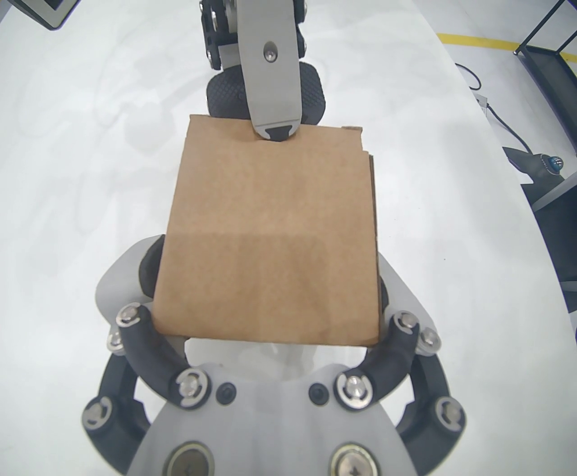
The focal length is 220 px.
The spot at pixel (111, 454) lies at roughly 5.2 centimetres from the camera.
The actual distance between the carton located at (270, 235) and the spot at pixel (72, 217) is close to 17.5 centimetres.
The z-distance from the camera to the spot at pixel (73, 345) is 13.5 centimetres.
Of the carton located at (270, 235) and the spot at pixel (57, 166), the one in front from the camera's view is the carton located at (270, 235).
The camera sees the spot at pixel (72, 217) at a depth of 15.9 centimetres.
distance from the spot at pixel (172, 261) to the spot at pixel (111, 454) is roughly 5.8 centimetres
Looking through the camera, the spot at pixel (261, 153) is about 9.1 centimetres away.
